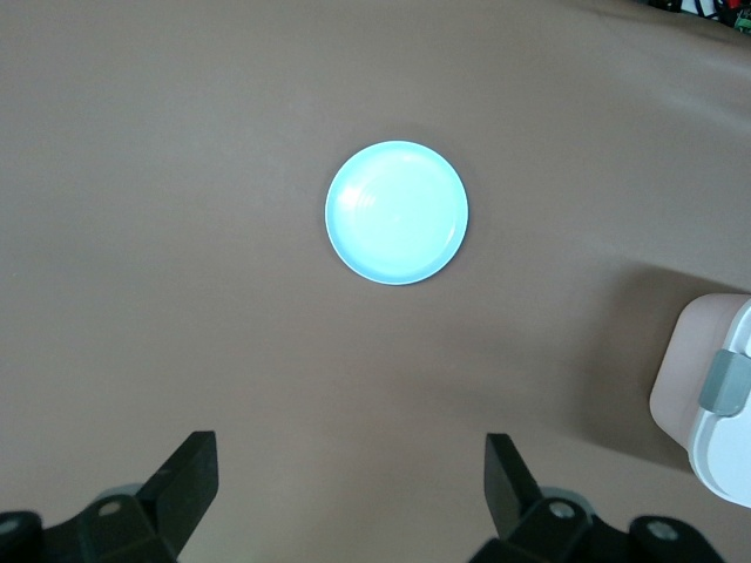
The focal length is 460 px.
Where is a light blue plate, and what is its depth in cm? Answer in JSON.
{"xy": [398, 211], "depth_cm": 60.5}
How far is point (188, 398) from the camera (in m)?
0.647
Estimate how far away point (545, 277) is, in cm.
61.0
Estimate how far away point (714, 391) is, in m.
0.461
